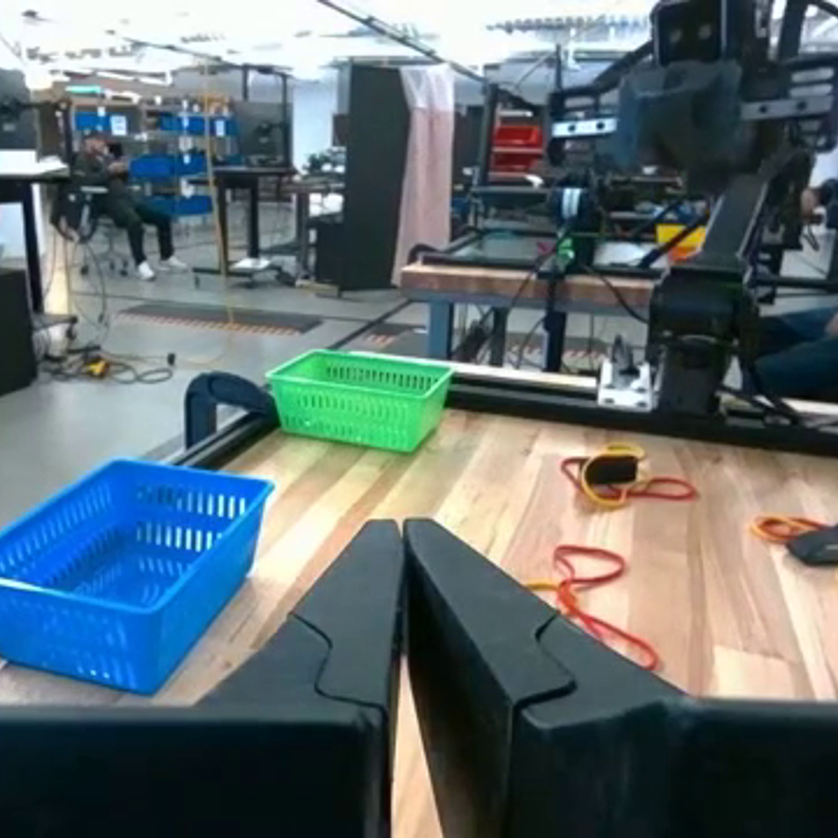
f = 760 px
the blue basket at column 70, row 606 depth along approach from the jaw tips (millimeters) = 190
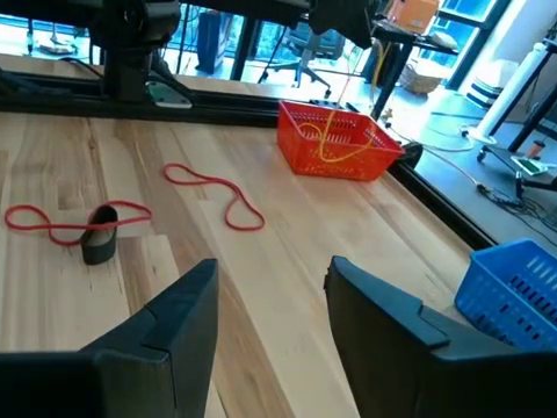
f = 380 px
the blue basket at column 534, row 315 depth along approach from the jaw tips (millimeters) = 150
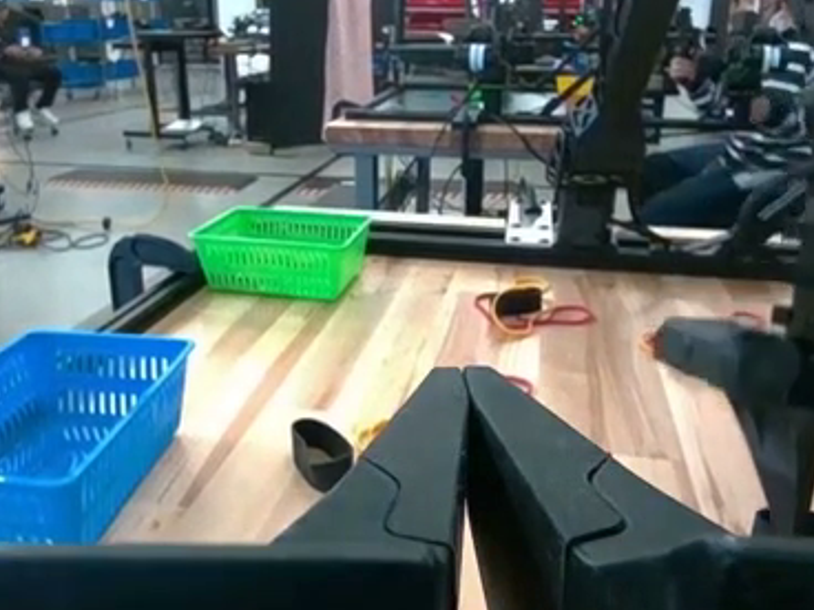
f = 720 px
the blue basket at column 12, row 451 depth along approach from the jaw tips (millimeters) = 258
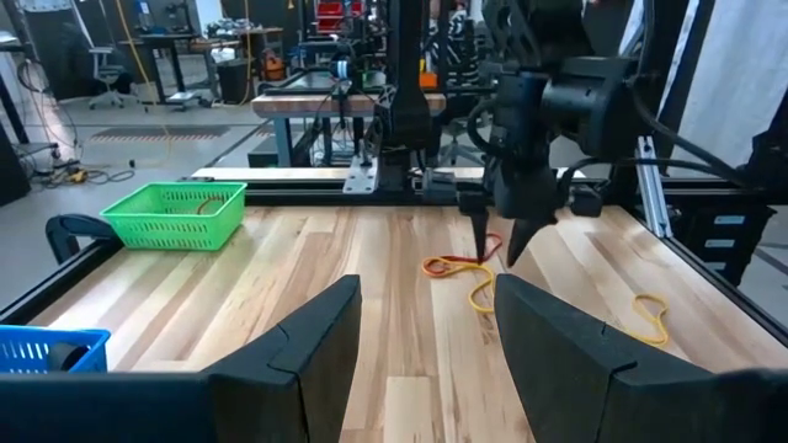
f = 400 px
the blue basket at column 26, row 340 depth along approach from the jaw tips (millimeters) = 157
